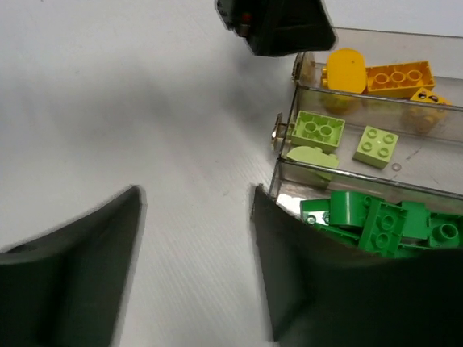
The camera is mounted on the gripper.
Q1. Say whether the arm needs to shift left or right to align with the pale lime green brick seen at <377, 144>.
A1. right

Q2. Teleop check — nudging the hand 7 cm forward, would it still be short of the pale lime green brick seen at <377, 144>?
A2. Yes

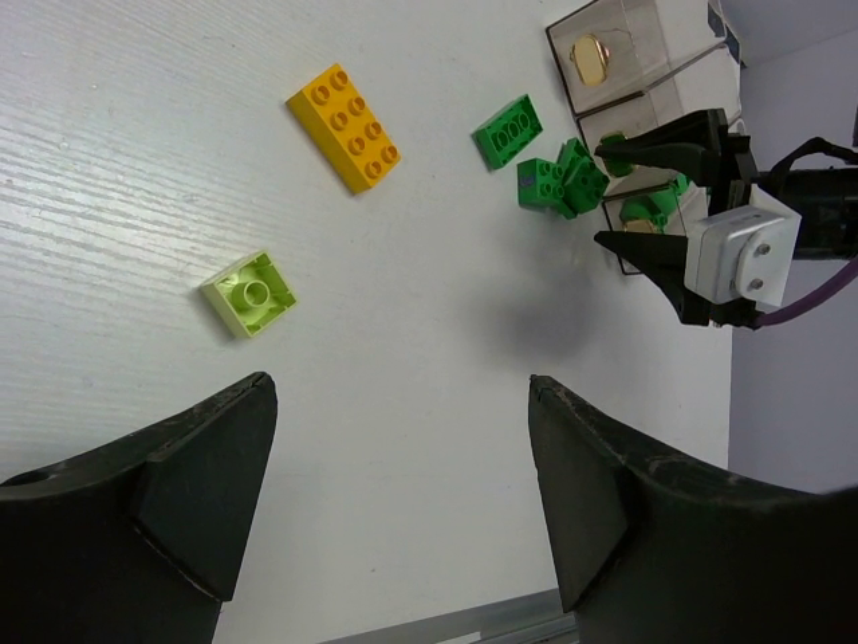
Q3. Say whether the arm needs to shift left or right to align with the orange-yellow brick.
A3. left

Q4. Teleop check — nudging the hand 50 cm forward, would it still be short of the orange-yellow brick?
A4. No

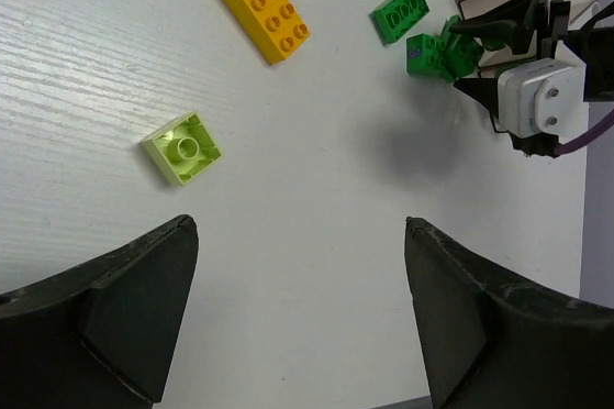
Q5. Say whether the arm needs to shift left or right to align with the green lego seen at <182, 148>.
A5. left

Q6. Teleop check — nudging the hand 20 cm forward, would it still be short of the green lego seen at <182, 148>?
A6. No

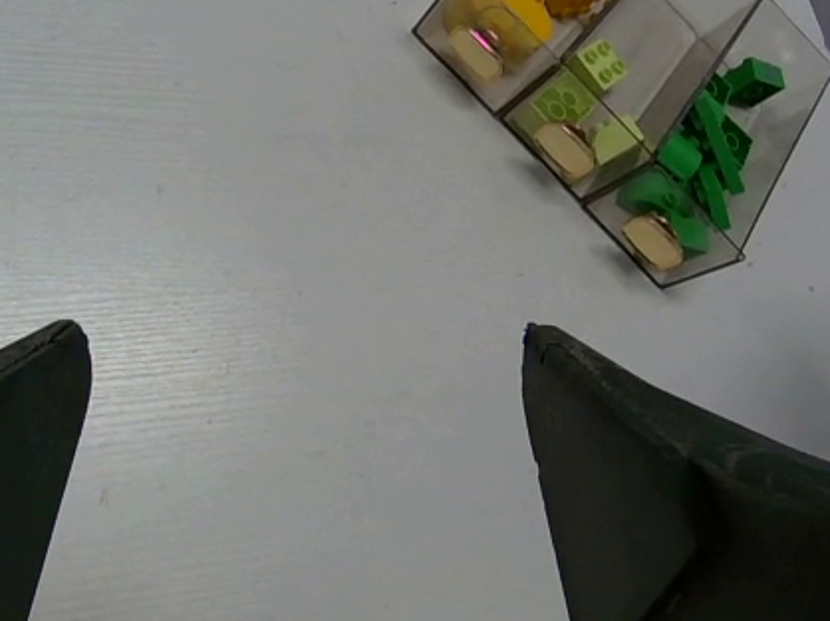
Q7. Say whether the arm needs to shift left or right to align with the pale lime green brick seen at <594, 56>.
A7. right

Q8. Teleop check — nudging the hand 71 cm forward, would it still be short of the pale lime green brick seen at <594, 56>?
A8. No

